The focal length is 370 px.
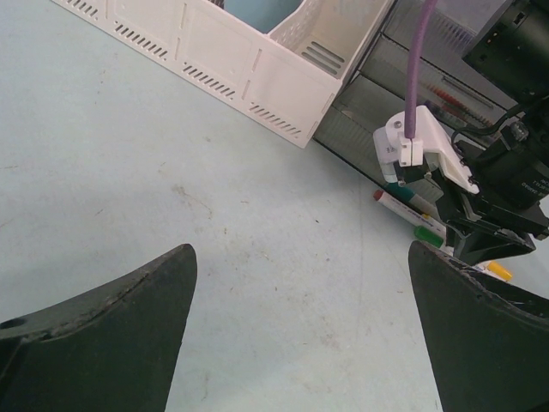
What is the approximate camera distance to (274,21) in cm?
48.0

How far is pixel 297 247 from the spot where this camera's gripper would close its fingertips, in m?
0.174

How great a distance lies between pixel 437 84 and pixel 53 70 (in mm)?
392

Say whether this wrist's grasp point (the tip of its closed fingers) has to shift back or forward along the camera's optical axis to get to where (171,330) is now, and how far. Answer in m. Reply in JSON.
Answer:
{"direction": "back", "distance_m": 0.024}

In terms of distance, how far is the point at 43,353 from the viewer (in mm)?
67

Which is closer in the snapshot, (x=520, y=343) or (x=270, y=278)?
(x=520, y=343)

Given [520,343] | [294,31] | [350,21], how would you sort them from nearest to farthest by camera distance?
[520,343]
[294,31]
[350,21]

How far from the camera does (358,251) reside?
34.4 centimetres

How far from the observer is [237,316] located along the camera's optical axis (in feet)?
0.876

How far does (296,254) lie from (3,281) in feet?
0.653

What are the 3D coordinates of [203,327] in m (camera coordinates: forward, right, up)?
(0.254, -0.047, -0.082)

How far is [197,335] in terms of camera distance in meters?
0.250

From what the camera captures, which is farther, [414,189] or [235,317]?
[414,189]

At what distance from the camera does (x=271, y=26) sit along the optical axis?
0.476 m

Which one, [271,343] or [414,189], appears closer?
[271,343]

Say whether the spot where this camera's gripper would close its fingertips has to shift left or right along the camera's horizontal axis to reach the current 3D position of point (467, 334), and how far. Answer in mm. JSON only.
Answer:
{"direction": "right", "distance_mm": 40}

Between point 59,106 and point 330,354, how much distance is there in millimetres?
299

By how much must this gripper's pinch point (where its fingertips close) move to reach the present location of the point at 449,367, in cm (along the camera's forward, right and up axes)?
(-4.4, 4.1, -3.0)

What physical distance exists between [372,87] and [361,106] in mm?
31

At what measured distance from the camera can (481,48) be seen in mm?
221

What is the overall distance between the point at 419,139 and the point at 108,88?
0.929 ft

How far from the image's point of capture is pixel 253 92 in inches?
15.02

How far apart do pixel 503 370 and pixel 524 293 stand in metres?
0.023

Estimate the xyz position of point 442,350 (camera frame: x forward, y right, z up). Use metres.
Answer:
(0.110, 0.052, -0.045)

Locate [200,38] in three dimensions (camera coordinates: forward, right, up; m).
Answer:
(0.364, -0.071, 0.163)

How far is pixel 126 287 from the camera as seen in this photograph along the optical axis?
10.2cm

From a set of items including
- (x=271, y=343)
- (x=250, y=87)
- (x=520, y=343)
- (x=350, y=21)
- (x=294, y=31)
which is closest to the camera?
(x=520, y=343)
